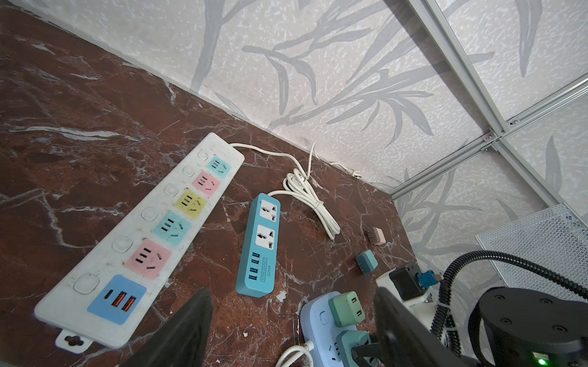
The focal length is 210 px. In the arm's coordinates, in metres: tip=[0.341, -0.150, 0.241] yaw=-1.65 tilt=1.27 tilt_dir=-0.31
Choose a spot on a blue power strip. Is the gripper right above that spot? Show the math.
Blue power strip: pixel (256, 276)
Going straight down, the gripper lands at: (166, 349)
Offset right in the image ≈ 0.085 m
Offset up in the image ≈ 0.083 m
Image right, in the arm's axes = (cos(yaw), sin(yaw)) = (cos(-1.65), sin(-1.65)) = (-0.079, -0.997)
Image up, in the arm's axes = (-sin(yaw), cos(yaw)) = (0.997, -0.079)
Move = offset right × image right + offset up × image up = 0.085 × (-0.079, -0.997) + 0.083 × (0.997, -0.079) = (0.076, -0.091) m
Goal = tip + move = (0.341, -0.150) + (0.076, -0.091) = (0.417, -0.241) m
Distance to move = √(0.076² + (-0.091)²) = 0.119 m
Lined up (within 0.02 m)? 0.119 ≥ 0.02, so no
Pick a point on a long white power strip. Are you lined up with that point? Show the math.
Long white power strip: pixel (99, 302)
Going straight down, the gripper lands at: (166, 349)
Offset right in the image ≈ -0.077 m
Offset up in the image ≈ 0.028 m
Image right, in the arm's axes = (cos(yaw), sin(yaw)) = (cos(-1.65), sin(-1.65)) = (-0.079, -0.997)
Image up, in the arm's axes = (-sin(yaw), cos(yaw)) = (0.997, -0.079)
Move = offset right × image right + offset up × image up = -0.077 × (-0.079, -0.997) + 0.028 × (0.997, -0.079) = (0.034, 0.075) m
Goal = tip + move = (0.341, -0.150) + (0.034, 0.075) = (0.375, -0.075) m
Distance to move = √(0.034² + 0.075²) = 0.082 m
Lined up (within 0.02 m)? 0.082 ≥ 0.02, so no
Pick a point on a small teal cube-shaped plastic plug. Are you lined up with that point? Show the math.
Small teal cube-shaped plastic plug: pixel (348, 312)
Going straight down, the gripper lands at: (166, 349)
Offset right in the image ≈ 0.233 m
Offset up in the image ≈ 0.049 m
Image right, in the arm's axes = (cos(yaw), sin(yaw)) = (cos(-1.65), sin(-1.65)) = (-0.079, -0.997)
Image up, in the arm's axes = (-sin(yaw), cos(yaw)) = (0.997, -0.079)
Move = offset right × image right + offset up × image up = 0.233 × (-0.079, -0.997) + 0.049 × (0.997, -0.079) = (0.030, -0.236) m
Goal = tip + move = (0.341, -0.150) + (0.030, -0.236) = (0.371, -0.386) m
Distance to move = √(0.030² + (-0.236)²) = 0.238 m
Lined up (within 0.02 m)? 0.238 ≥ 0.02, so no
